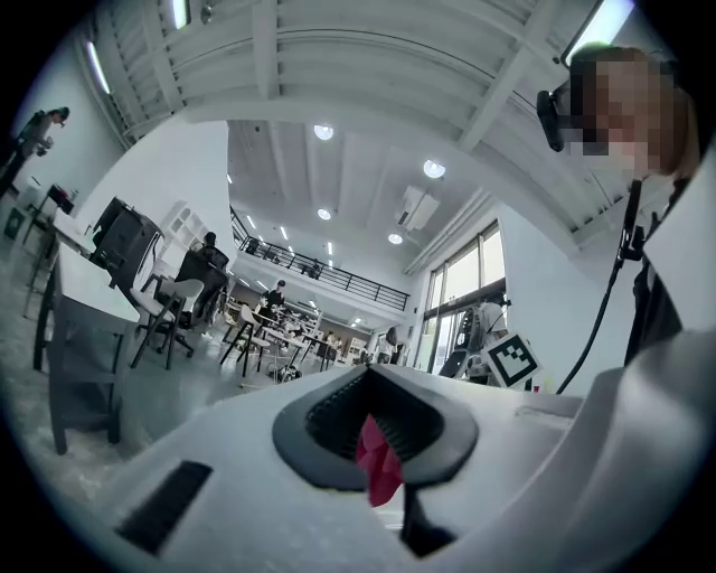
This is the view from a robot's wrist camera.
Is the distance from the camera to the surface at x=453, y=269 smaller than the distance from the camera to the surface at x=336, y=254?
Yep
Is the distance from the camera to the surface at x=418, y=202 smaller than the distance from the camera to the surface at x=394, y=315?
Yep
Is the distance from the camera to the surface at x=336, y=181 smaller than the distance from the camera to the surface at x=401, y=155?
Nope
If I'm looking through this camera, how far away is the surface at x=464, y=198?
The estimated depth of the surface at x=464, y=198 from the camera is 4.13 metres.
